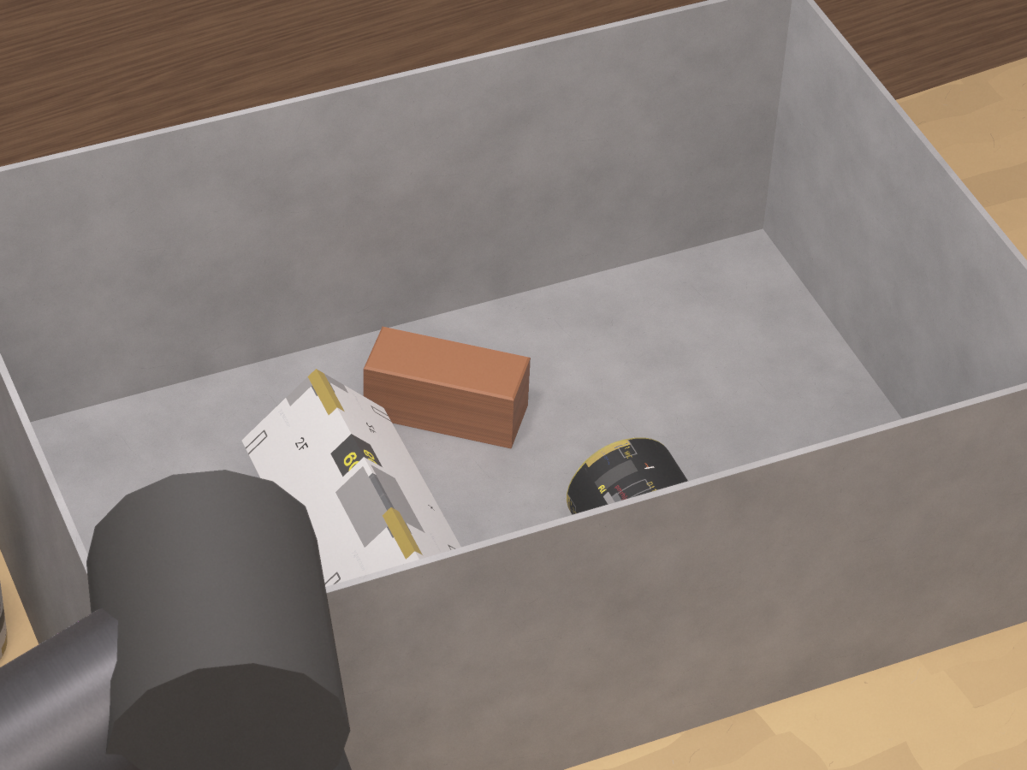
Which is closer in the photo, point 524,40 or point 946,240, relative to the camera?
point 946,240

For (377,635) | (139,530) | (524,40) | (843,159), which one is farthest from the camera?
(524,40)

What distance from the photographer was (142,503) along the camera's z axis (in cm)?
133.2

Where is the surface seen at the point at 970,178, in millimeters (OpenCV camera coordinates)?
(338, -153, 2141)

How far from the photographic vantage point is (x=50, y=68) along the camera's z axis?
3.166m

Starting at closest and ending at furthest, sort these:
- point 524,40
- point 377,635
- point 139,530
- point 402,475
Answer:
point 139,530 → point 377,635 → point 402,475 → point 524,40

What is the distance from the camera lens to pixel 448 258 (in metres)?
1.977

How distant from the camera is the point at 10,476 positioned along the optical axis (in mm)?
1712

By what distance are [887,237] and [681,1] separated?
1.433m

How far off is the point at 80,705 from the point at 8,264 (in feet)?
1.958

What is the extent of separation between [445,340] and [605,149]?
6.91 inches

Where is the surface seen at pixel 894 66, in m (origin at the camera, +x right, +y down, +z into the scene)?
(0.425, -0.355, 3.221)

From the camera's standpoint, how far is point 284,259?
1.915 metres

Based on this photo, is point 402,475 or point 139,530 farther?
point 402,475

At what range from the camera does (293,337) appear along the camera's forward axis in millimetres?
1967

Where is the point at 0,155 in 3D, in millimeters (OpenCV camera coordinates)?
(-543, -243, 3057)

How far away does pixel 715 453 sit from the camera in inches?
75.66

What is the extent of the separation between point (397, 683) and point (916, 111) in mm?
788

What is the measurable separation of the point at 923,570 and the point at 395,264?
437 millimetres

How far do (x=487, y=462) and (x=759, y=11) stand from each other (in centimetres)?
35.4

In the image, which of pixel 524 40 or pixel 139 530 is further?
pixel 524 40

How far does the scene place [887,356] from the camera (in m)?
1.947

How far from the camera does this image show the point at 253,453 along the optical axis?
1.831 m
